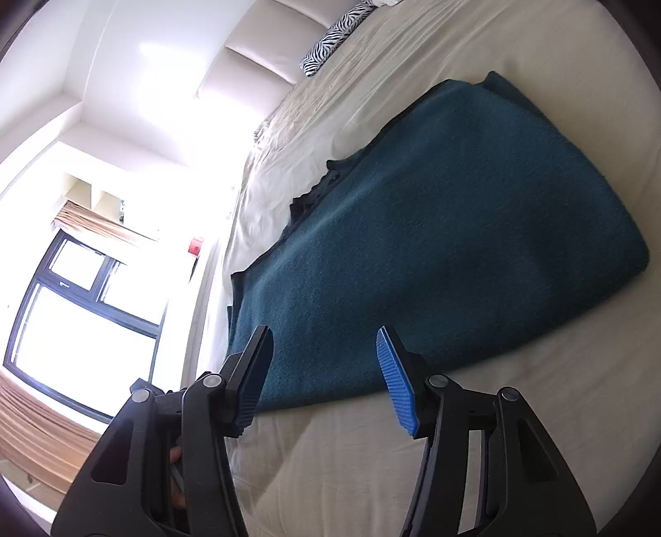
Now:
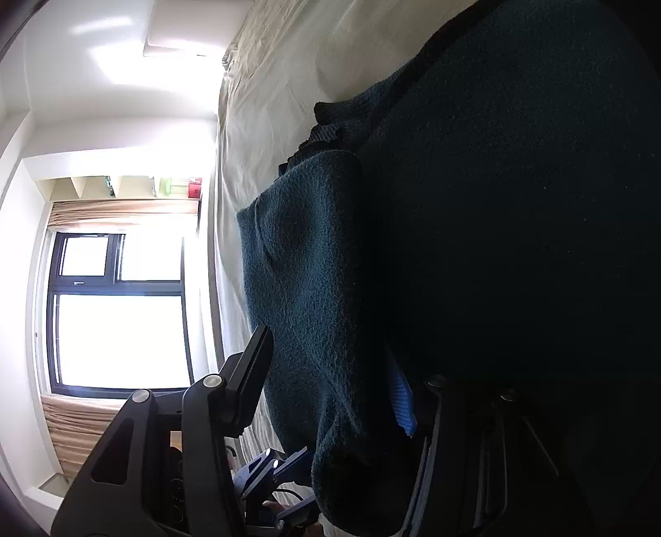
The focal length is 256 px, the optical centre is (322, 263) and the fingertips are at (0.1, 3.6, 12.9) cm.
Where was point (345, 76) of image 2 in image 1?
[346, 149]
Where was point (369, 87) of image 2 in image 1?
[356, 152]
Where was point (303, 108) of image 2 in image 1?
[319, 167]
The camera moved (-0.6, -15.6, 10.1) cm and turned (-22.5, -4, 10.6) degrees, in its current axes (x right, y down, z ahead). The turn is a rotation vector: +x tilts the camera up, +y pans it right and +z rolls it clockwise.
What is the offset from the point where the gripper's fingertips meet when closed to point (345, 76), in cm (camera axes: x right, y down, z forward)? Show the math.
In image 1: (346, 149)
Lens distortion: too large to triangulate
Depth by eye ~ 17.0 cm
Right of the camera ~ 1.9 cm
Down from the camera ~ -15.5 cm
Offset = (right, down, depth) - fingertips = (1.9, -15.5, 17.0) - (0.1, 3.6, 12.9) = (1.8, -19.1, 4.1) cm
Between the fingers? no
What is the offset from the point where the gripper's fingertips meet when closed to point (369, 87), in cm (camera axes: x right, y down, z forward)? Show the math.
In image 1: (356, 152)
Lens distortion: too large to triangulate
Depth by eye ~ 14.4 cm
Right of the camera ~ 3.3 cm
Down from the camera ~ -12.2 cm
Offset = (right, down, depth) - fingertips = (3.3, -12.2, 14.4) - (0.1, 3.6, 12.9) = (3.2, -15.8, 1.5) cm
Between the fingers? no
